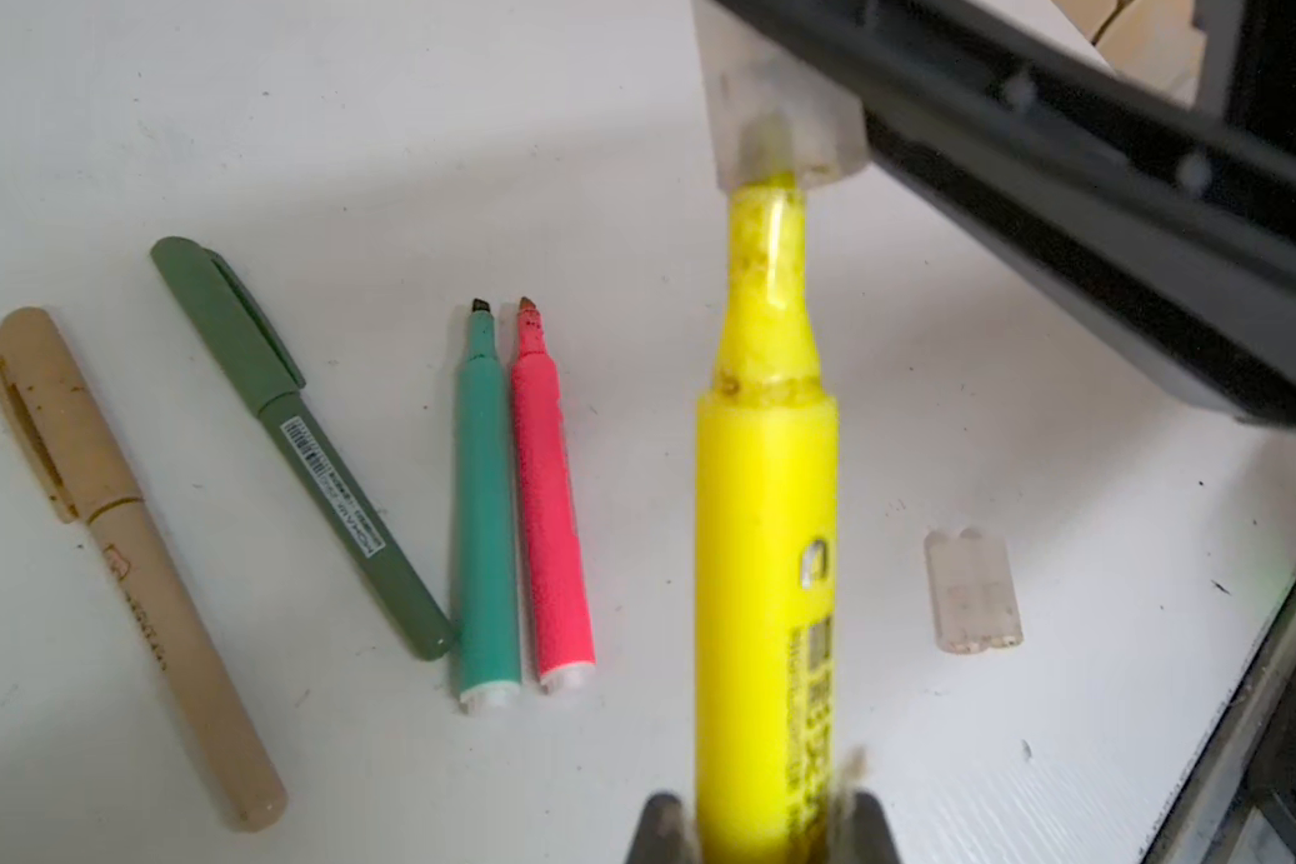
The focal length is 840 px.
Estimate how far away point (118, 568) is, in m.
0.20
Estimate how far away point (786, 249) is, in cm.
8.0
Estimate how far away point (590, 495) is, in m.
0.26
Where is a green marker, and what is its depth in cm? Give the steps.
Location: (485, 449)
Opposite edges: (484, 300), (490, 706)
Apparent size = sqrt((490 - 484)^2 + (706 - 300)^2) = 406 px
Physical size: about 11.7 cm
Depth = focal length * physical size / apparent size = 840 * 11.7 / 406 = 24.2 cm
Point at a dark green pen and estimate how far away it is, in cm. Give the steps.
Location: (203, 283)
Opposite edges: (173, 238), (448, 650)
Apparent size = sqrt((448 - 173)^2 + (650 - 238)^2) = 495 px
Physical size: about 13.6 cm
Depth = focal length * physical size / apparent size = 840 * 13.6 / 495 = 23.1 cm
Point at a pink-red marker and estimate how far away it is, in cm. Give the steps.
Location: (553, 543)
Opposite edges: (525, 299), (568, 688)
Apparent size = sqrt((568 - 525)^2 + (688 - 299)^2) = 391 px
Physical size: about 11.7 cm
Depth = focal length * physical size / apparent size = 840 * 11.7 / 391 = 25.1 cm
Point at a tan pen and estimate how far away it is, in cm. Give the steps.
Location: (44, 396)
Opposite edges: (5, 319), (264, 826)
Apparent size = sqrt((264 - 5)^2 + (826 - 319)^2) = 569 px
Physical size: about 13.5 cm
Depth = focal length * physical size / apparent size = 840 * 13.5 / 569 = 19.9 cm
